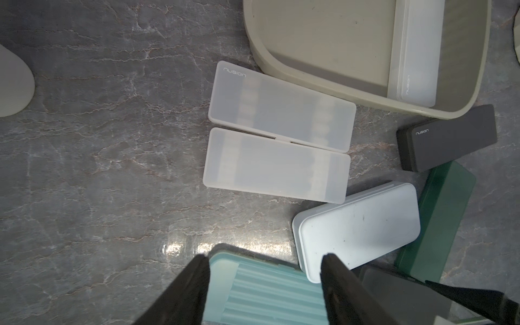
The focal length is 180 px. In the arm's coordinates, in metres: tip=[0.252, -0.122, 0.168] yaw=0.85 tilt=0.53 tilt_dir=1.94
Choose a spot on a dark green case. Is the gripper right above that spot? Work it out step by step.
Dark green case: pixel (439, 213)
Where the gripper would land: (231, 199)
Error right in the image ~ 0.337 m
Error up in the image ~ -0.033 m
Image right, in the arm's axes = (cos(yaw), sin(yaw)) = (cos(0.85), sin(0.85)) = (0.660, 0.751)
Image up, in the arm's axes = (-sin(yaw), cos(yaw)) = (-0.751, 0.660)
Move = error right * image right + error up * image up = 0.337 * (0.660, 0.751) + (-0.033) * (-0.751, 0.660) = (0.247, 0.231) m
New position = tip + move = (0.252, -0.122) + (0.247, 0.231) = (0.499, 0.109) m
Distance to move = sqrt(0.247**2 + 0.231**2) = 0.338 m
Lined up (within 0.02 m)? 0.338 >= 0.02, so no
